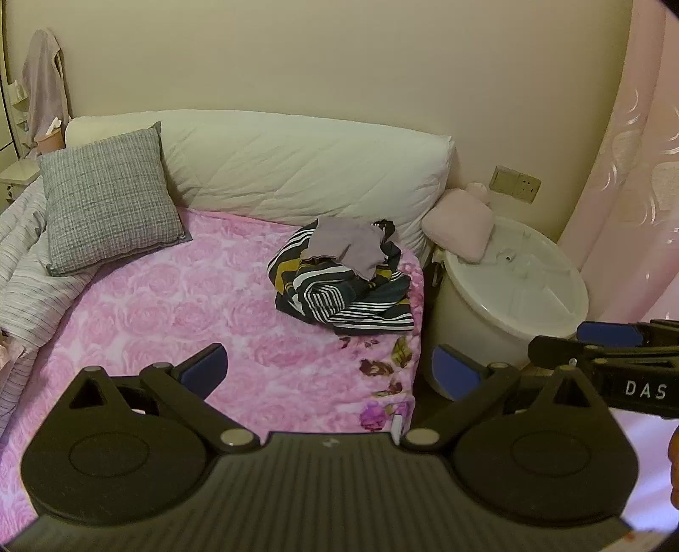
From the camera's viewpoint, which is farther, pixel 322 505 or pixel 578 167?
pixel 578 167

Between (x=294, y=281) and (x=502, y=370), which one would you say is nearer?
(x=502, y=370)

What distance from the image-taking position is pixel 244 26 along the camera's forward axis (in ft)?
2.274

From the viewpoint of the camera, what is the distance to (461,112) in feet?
2.438

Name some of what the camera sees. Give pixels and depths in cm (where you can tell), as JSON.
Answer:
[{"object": "pink curtain", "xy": [637, 170]}, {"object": "small pink pillow", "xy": [461, 223], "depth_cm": 74.9}, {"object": "grey checked cushion", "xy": [106, 208], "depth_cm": 66.4}, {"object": "striped duvet", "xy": [21, 263]}, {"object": "pink rose blanket", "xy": [170, 314], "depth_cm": 65.1}, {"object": "grey-mauve garment", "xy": [346, 248], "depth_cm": 62.5}]

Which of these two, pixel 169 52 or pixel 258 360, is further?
pixel 169 52

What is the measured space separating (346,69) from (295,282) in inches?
23.34

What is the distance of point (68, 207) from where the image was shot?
60.0 cm

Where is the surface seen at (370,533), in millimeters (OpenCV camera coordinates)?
(5, 41, 36)

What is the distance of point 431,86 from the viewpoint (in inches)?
28.25

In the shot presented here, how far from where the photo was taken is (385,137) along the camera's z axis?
0.725 m

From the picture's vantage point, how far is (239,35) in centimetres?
71.4

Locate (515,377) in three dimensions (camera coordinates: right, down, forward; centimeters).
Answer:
(5.4, 3.3, 8.2)

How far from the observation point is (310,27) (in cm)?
67.5

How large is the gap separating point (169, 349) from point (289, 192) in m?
0.473

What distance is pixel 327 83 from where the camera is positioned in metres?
0.775

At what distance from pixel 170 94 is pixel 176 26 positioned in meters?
0.252

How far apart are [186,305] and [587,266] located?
3.693 feet
